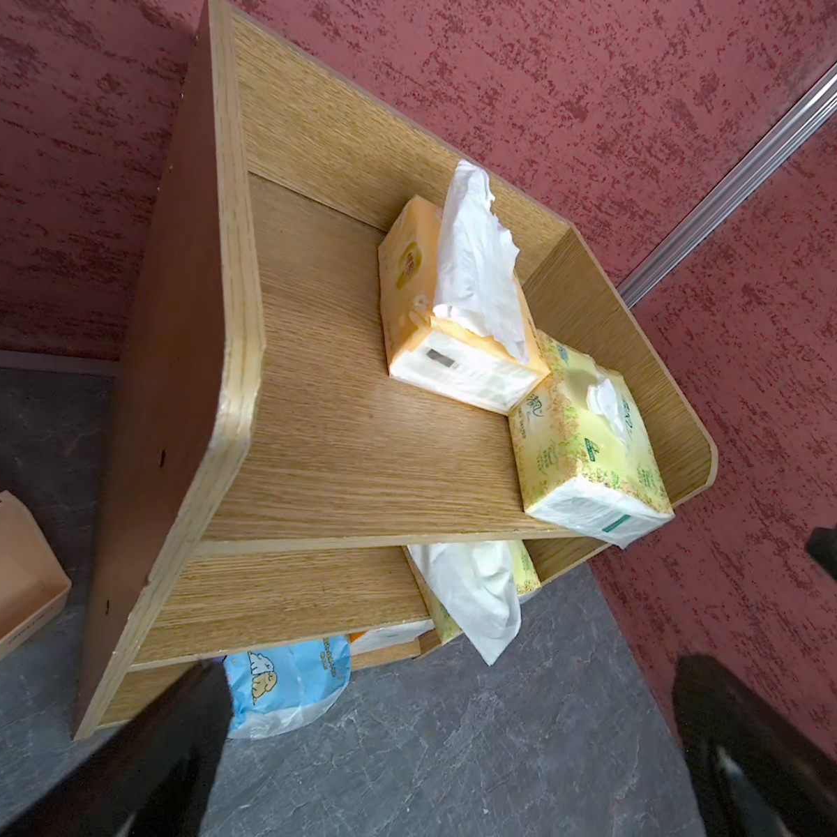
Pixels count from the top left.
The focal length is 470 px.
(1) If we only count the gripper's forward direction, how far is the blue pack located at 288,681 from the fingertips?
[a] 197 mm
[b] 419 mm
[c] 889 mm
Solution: a
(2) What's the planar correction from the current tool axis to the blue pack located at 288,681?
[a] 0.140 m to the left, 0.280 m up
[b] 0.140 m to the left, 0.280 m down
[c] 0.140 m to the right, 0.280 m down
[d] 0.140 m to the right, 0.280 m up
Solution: b
